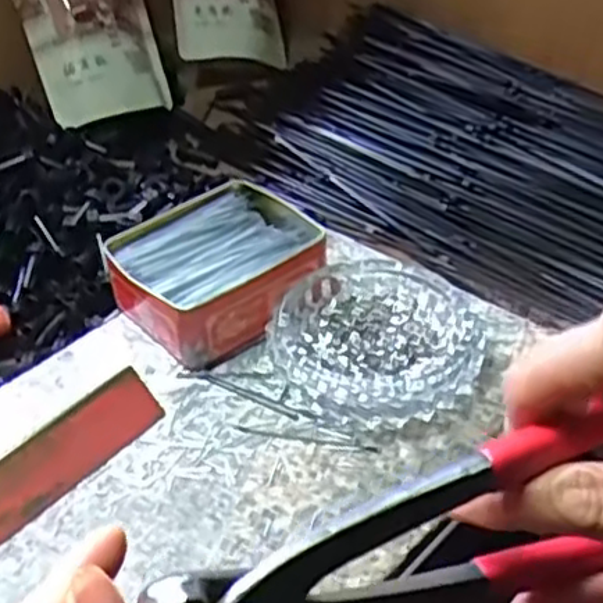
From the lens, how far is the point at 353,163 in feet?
2.35

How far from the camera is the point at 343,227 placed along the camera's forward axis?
671 millimetres

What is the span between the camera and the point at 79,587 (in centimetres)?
21.7

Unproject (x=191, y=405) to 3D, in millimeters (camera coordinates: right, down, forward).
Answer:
(-66, 62, 503)

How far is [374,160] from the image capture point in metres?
0.72

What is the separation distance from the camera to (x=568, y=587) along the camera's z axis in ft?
0.77

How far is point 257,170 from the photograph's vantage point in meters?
0.75

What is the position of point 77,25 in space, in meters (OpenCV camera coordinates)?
(-0.203, -0.249, 0.766)

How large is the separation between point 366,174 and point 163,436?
318 millimetres

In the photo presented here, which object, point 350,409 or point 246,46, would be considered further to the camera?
point 246,46

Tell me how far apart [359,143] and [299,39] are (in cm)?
29.6

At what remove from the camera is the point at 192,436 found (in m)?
0.48

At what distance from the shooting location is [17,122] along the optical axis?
0.74 m

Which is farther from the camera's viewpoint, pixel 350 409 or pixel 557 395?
pixel 350 409

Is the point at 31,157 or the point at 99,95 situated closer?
the point at 31,157

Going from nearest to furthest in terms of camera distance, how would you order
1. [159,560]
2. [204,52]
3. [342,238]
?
[159,560], [342,238], [204,52]

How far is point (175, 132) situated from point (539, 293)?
39.4 centimetres

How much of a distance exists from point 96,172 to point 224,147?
15.7 centimetres

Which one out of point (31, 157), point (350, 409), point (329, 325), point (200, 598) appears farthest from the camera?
point (31, 157)

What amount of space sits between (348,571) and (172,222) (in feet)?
0.90

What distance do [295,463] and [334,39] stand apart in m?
0.60

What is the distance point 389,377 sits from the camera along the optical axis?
48.9 cm

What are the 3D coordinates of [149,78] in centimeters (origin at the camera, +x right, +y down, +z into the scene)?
(-14.5, -21.1, 80.4)
